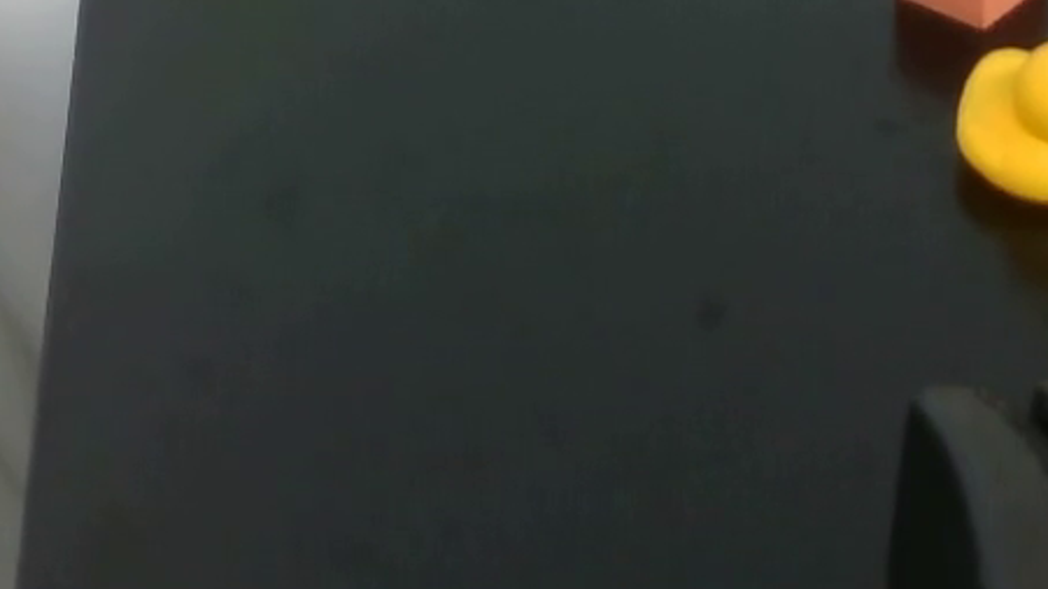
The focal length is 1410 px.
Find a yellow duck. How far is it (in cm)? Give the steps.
Pixel: (1046, 133)
Endpoints: (1045, 43), (1045, 203)
Apparent size = 203 - 43 = 160 px
True size: about 4.8 cm
Depth = focal length * true size / apparent size = 1410 * 4.8 / 160 = 42.3 cm
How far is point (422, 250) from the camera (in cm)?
46.4
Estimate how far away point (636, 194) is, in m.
0.47
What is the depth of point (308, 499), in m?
0.40
